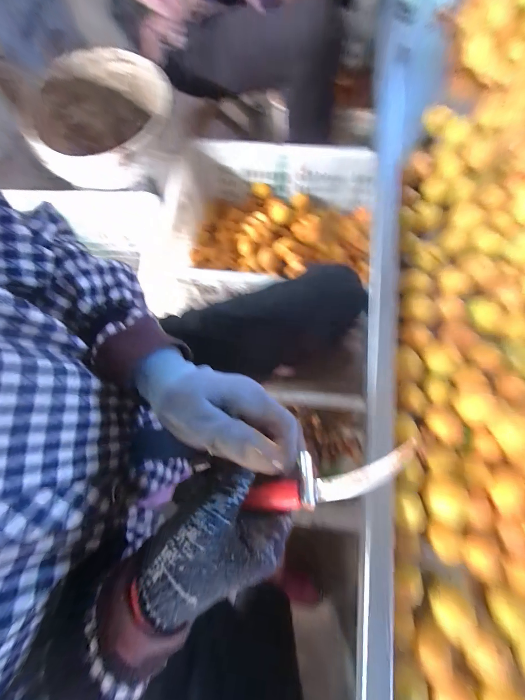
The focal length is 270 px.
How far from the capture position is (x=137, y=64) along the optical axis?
24.94 inches

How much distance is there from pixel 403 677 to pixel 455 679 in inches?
1.95

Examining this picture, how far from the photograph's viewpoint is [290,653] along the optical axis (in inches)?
14.11

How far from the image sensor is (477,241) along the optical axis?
379 mm

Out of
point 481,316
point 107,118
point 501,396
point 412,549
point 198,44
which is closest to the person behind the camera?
point 412,549

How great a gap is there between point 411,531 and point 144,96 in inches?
40.73

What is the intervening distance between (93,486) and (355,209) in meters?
0.859

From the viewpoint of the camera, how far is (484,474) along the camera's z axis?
0.304 meters

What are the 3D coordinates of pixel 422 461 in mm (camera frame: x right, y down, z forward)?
(178, 124, 305)

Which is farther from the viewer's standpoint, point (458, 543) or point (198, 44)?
point (198, 44)

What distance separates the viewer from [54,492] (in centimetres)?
17.7

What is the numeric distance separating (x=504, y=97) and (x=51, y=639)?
87.1 centimetres

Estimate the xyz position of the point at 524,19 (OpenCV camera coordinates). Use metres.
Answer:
(0.450, -0.569, 0.472)

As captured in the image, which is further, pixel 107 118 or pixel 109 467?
pixel 107 118

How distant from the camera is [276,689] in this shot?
0.316 m

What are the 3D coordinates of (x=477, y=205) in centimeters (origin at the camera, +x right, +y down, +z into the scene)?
(30.6, -20.6, 39.1)

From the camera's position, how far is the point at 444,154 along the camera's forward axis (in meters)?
0.416

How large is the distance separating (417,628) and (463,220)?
1.619ft

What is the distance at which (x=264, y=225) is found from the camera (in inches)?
27.55

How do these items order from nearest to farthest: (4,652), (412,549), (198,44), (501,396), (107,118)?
(4,652) → (412,549) → (501,396) → (198,44) → (107,118)

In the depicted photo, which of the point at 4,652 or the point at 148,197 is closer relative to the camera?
the point at 4,652

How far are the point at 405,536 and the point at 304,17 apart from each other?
859 mm

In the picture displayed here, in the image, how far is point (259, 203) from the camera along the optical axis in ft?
2.426
